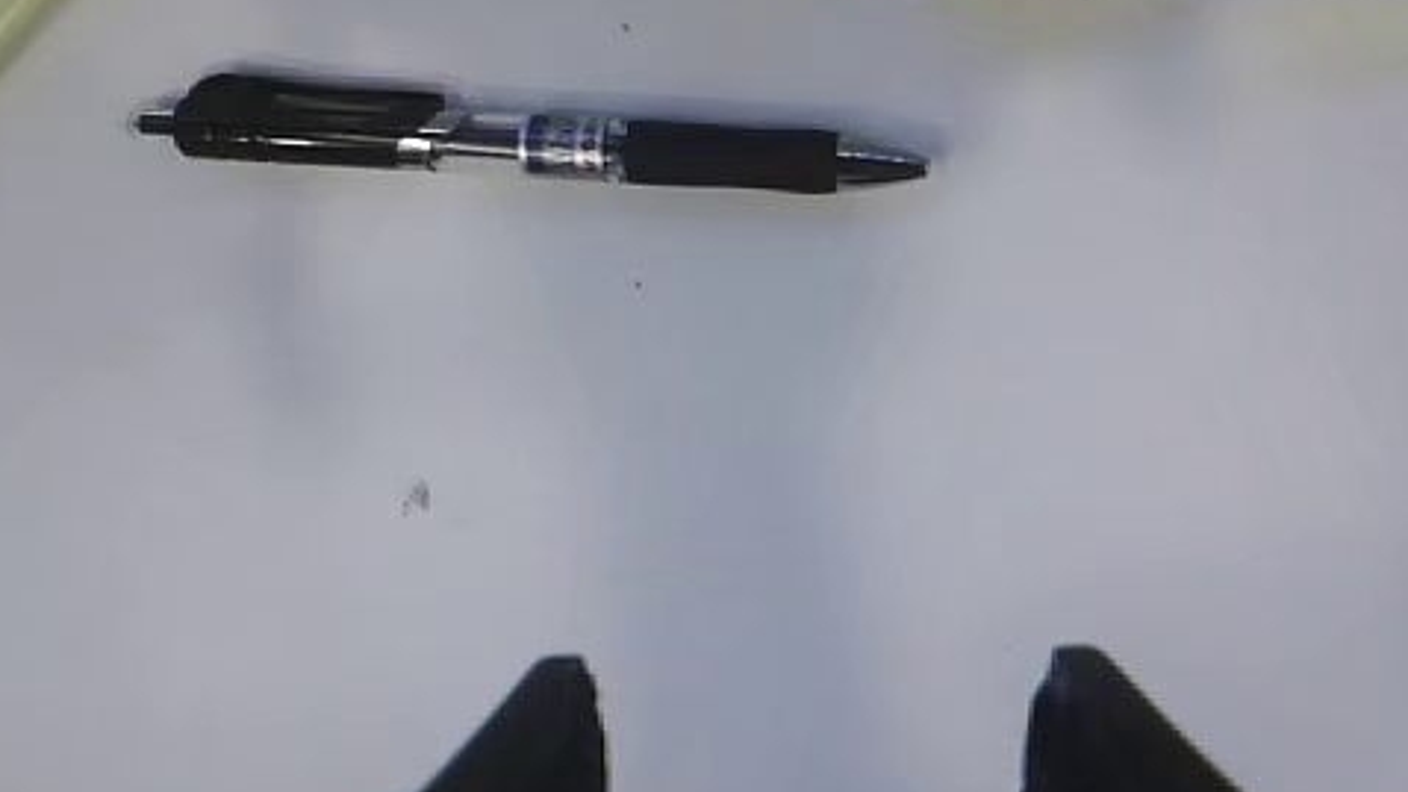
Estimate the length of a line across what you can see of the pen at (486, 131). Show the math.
True size ≈ 14.4 cm
Edges: (149, 111), (919, 158)
Size in pixels = √((919 - 149)² + (158 - 111)²) = 771 px
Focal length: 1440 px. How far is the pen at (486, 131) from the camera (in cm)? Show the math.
Distance = focal length · true size / size in pixels = 1440 · 14.4 / 771 = 26.9 cm
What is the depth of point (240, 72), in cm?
27.1
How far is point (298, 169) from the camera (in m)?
0.275
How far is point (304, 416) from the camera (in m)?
0.289
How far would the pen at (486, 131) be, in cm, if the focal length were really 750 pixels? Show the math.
Distance = focal length · true size / size in pixels = 750 · 14.4 / 771 = 14.0 cm
